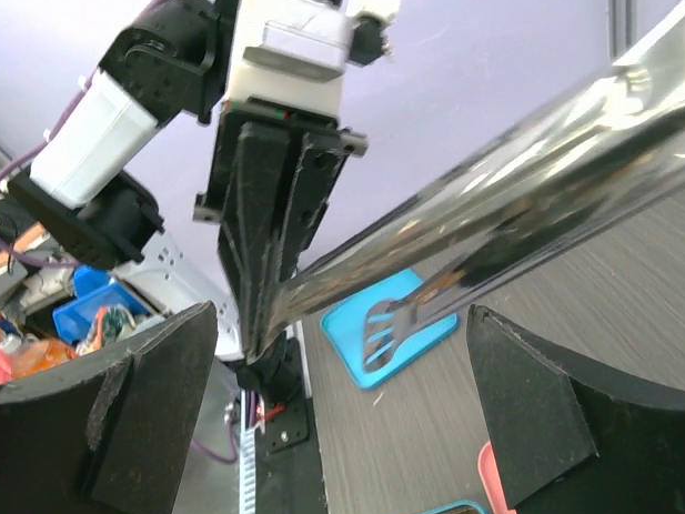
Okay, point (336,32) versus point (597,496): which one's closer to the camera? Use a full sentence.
Looking at point (336,32) and point (597,496), what sits nearer the lens is point (597,496).
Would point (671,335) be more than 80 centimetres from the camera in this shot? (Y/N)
N.
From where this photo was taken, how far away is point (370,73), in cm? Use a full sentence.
Seen from the camera, point (370,73) lies at a depth of 72.8 centimetres.
